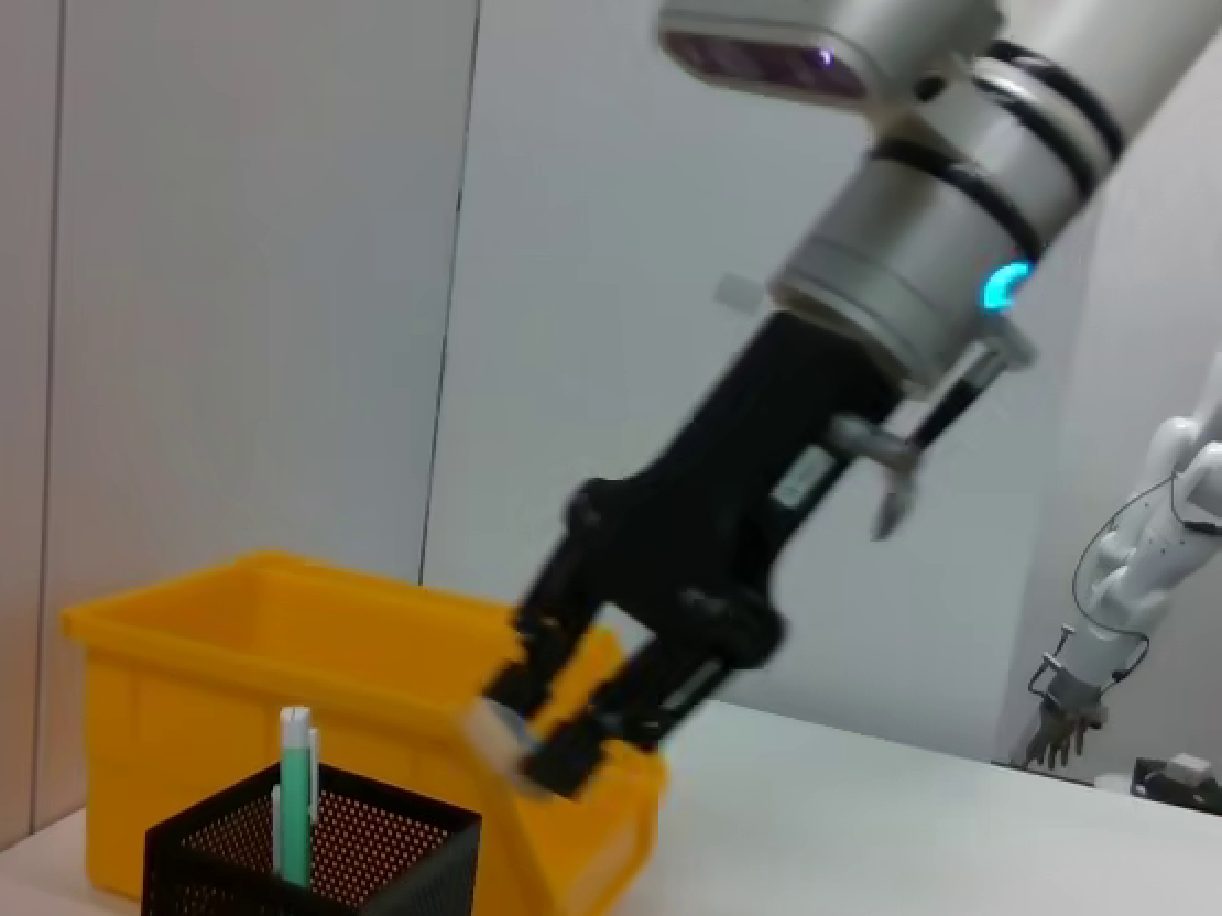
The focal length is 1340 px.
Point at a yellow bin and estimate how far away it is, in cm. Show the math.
Location: (197, 659)
Edge pixels: (86, 677), (645, 858)
Size in pixels = sqrt((645 - 86)**2 + (858 - 677)**2) = 588 px
Actual size ~ 24.2 cm
Depth = focal length * actual size / size in pixels = 1340 * 24.2 / 588 = 55.1 cm
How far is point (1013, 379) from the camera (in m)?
0.840
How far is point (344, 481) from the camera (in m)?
0.830
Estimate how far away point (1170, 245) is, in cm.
235.8
